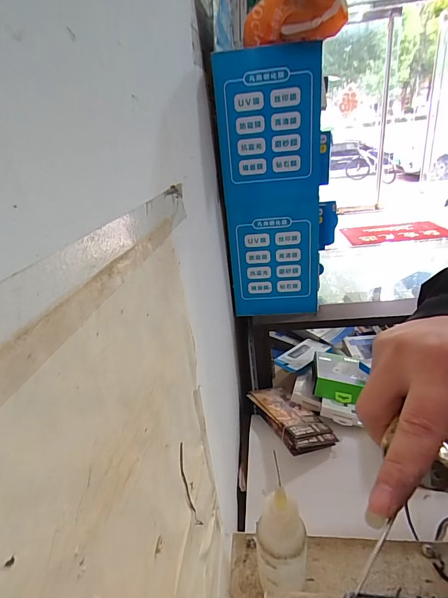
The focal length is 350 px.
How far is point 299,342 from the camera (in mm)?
1222

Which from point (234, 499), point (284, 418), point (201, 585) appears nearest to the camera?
point (201, 585)

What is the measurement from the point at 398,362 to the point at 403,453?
56 mm

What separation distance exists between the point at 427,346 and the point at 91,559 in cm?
22.3

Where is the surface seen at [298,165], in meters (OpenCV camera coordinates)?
(0.170, -0.305, 0.808)

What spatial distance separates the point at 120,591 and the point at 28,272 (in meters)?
0.210

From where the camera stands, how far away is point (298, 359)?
1.069 meters

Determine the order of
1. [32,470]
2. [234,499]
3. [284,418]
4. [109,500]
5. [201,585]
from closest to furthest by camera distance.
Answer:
[32,470]
[109,500]
[201,585]
[234,499]
[284,418]

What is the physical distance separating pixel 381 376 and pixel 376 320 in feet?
2.435

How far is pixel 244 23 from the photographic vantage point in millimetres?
779

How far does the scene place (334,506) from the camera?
2.628 ft

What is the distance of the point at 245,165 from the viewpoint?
79.8 centimetres

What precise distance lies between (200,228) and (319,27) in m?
0.456

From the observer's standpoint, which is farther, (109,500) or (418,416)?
(109,500)

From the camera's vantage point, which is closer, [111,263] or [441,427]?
[441,427]

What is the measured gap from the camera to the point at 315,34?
0.715 metres

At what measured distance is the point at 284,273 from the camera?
35.64 inches

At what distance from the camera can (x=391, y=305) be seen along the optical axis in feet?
3.080

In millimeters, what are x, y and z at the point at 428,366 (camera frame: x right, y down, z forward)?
(113, 37, 196)

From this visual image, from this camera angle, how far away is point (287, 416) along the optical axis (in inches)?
34.20

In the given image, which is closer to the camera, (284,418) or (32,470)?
(32,470)

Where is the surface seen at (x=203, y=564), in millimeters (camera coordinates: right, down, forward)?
(-27, 337, 449)

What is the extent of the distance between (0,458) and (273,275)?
2.657 feet
